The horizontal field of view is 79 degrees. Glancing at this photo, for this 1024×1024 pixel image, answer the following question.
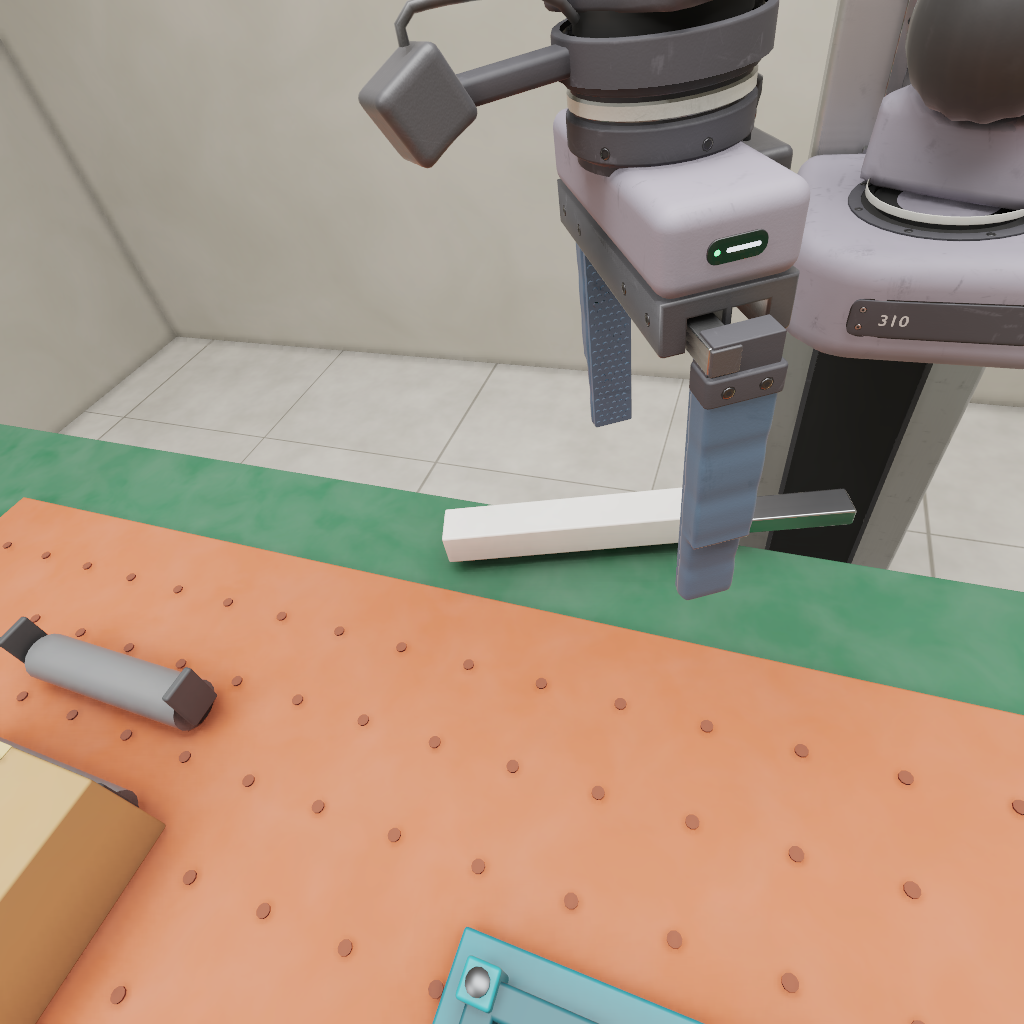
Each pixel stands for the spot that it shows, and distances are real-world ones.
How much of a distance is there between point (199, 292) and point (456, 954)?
2.469 m

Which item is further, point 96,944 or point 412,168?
point 412,168

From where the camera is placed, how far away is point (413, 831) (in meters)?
0.379

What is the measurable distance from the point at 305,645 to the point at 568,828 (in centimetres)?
24.2

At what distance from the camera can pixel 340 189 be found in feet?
5.827

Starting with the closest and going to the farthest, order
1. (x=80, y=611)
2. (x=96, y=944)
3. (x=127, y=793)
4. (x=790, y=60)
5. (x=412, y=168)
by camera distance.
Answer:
1. (x=96, y=944)
2. (x=127, y=793)
3. (x=80, y=611)
4. (x=790, y=60)
5. (x=412, y=168)

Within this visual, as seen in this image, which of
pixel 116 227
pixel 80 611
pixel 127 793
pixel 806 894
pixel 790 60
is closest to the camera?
pixel 806 894

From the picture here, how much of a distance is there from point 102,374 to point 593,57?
8.410ft

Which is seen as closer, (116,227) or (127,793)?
(127,793)

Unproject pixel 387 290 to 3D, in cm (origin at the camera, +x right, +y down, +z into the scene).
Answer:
(-39.7, -70.6, 197.7)

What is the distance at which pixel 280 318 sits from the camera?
2.226 metres

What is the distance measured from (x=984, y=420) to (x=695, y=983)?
5.661 ft

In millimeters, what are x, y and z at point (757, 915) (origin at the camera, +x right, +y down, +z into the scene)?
(129, 212, 327)

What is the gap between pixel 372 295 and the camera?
201.2 centimetres

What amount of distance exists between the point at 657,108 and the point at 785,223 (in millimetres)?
52

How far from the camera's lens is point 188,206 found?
2003 millimetres

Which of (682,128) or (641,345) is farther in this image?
(641,345)

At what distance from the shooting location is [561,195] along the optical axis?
28.3 cm

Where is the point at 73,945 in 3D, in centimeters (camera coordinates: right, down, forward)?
(-24.8, 24.5, 35.1)

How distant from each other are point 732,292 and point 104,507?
67.6 centimetres

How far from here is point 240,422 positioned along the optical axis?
2.011 m

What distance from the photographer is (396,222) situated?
179.2 cm

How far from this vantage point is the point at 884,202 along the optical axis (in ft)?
1.499
